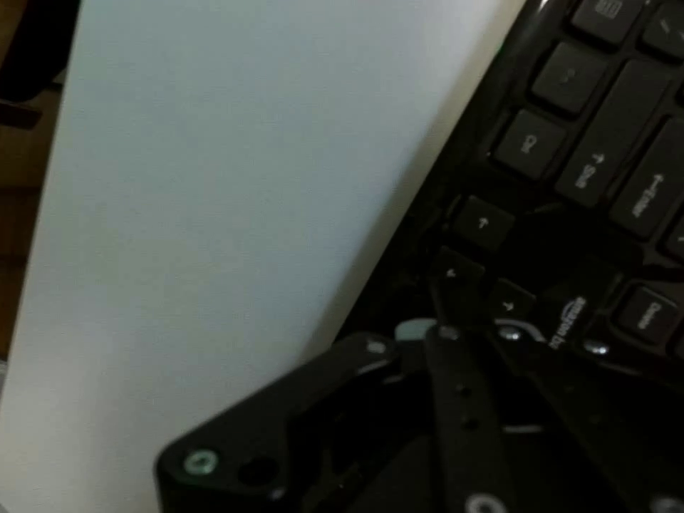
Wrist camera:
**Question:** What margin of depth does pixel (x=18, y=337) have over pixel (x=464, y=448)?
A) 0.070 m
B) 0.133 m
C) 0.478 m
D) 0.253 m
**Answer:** B

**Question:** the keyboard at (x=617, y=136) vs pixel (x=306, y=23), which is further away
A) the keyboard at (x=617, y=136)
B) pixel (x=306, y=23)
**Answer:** B

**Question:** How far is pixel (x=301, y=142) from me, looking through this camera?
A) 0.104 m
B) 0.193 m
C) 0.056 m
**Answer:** B

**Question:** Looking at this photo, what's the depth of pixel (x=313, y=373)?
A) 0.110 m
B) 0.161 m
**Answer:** A

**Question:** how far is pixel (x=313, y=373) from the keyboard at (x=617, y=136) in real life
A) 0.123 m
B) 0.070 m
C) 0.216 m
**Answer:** A

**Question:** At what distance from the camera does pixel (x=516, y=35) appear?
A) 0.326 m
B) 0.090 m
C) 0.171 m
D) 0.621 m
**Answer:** C

